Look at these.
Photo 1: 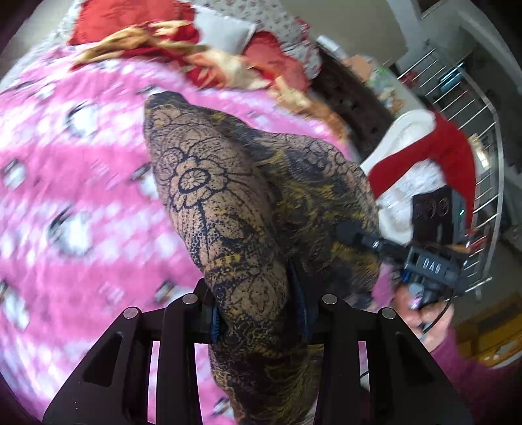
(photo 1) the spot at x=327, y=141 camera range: 631 millimetres.
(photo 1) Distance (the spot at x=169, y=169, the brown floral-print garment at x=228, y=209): 53 millimetres.
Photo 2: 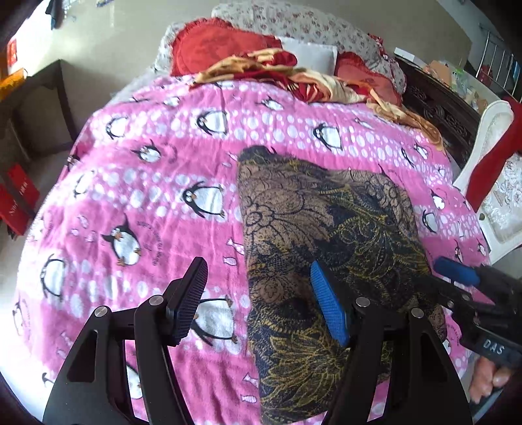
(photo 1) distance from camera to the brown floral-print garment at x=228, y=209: 104 millimetres.
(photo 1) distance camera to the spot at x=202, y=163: 117 millimetres.
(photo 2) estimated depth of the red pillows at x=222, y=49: 551 millimetres.
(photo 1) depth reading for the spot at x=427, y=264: 118 millimetres.
